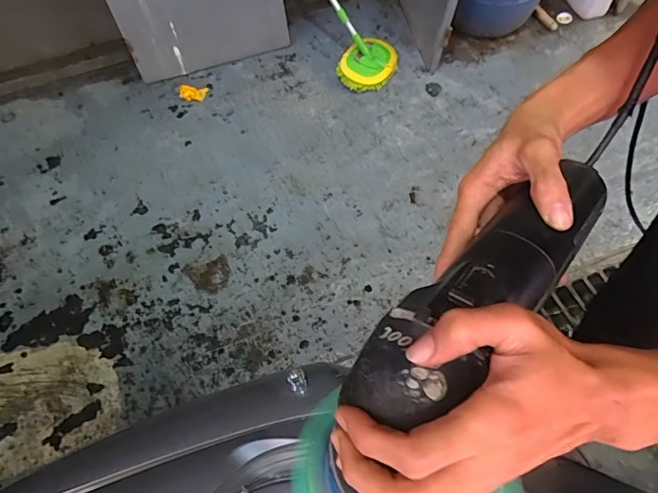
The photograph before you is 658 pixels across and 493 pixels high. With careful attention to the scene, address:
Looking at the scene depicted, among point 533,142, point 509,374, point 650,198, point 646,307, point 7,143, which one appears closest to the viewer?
point 509,374

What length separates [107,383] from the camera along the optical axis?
1121mm

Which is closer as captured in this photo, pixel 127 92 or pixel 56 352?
pixel 56 352

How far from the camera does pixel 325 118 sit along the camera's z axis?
5.040ft

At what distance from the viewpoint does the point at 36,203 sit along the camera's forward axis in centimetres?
139.7

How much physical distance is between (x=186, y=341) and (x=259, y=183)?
53.0 cm

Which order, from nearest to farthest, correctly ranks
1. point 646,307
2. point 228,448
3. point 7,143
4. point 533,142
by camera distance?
point 533,142
point 228,448
point 646,307
point 7,143

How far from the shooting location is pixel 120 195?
4.582ft

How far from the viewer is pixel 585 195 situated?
36.1 cm

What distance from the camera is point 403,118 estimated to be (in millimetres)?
1523

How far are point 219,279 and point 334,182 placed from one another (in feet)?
1.515

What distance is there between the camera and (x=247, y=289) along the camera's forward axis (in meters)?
1.238

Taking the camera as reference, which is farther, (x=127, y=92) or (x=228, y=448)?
(x=127, y=92)

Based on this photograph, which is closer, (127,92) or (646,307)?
(646,307)

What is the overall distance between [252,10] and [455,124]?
82.1cm

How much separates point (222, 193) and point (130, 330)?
1.562 feet

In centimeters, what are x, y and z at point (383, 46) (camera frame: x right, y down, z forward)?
(20.4, -74.7, 166.6)

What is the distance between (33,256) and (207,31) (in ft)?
3.076

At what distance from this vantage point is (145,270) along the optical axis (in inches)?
49.90

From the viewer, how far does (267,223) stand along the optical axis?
133.1 cm

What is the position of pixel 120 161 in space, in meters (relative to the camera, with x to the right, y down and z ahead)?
(-0.686, -0.281, 1.473)

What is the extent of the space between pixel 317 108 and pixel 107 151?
0.725 metres

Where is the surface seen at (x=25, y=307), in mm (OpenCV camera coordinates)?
(-836, 167, 1229)
